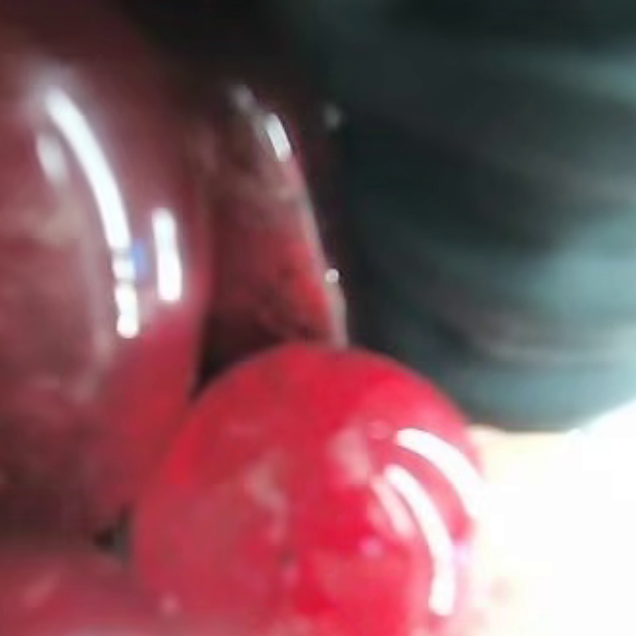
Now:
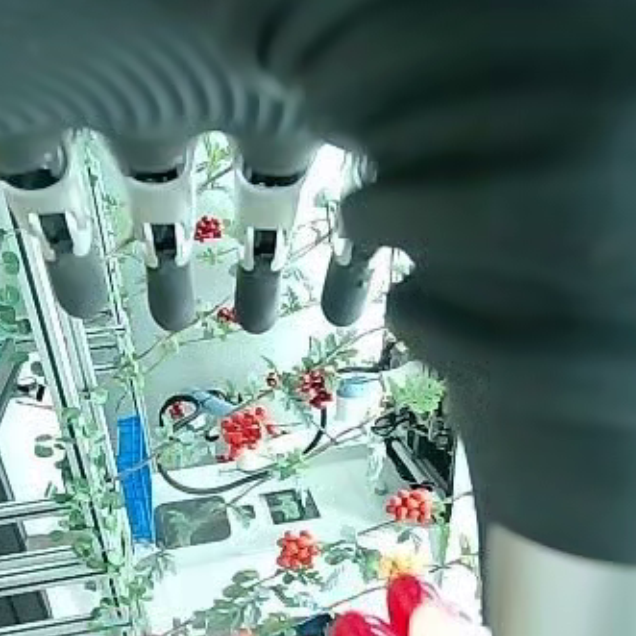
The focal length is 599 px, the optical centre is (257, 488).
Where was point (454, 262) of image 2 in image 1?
on the gripper
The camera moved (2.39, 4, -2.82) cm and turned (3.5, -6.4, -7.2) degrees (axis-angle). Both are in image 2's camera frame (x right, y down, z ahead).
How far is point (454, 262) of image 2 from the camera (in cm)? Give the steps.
Match in image 1: it moves with the camera, so can't triangulate
Estimated depth ~ 6.0 cm
